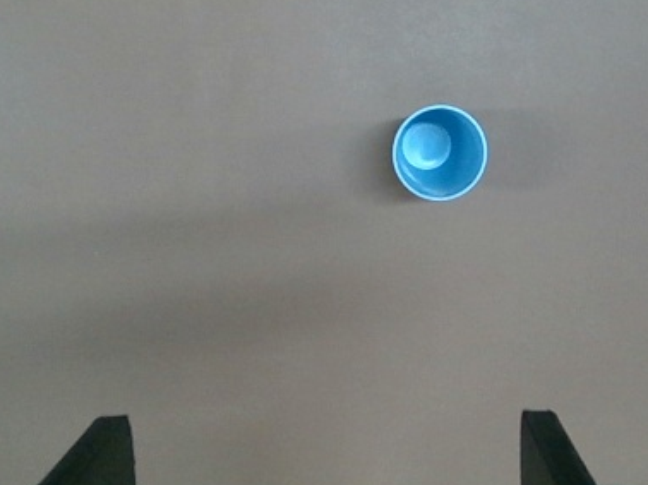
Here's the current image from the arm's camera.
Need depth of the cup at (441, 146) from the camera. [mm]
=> 649 millimeters
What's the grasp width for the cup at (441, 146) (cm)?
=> 9 centimeters
